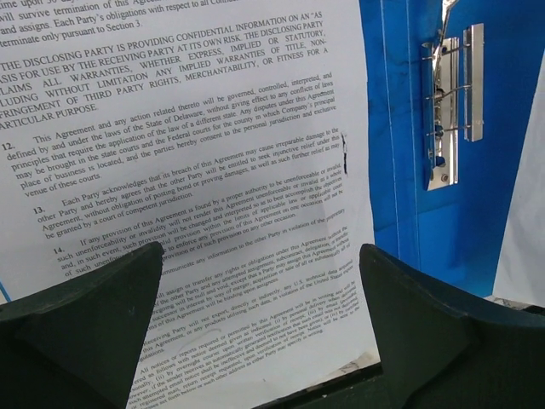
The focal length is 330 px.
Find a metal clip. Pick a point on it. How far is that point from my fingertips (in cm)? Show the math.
Where the fingertips would meet: at (260, 250), depth ≈ 14.9 cm
Metal clip: at (441, 85), depth ≈ 21.5 cm
Ahead = object depth − fingertip depth = 21.5 − 14.9 = 6.6 cm
Right of the fingertips ≈ 11.5 cm
Down from the fingertips ≈ -9.9 cm
Distance = √(ahead² + right² + down²) = √(6.6² + 11.5² + (-9.9)²) = 16.5 cm
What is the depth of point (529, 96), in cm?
26.0
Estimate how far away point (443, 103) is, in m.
0.218
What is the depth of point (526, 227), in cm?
30.5
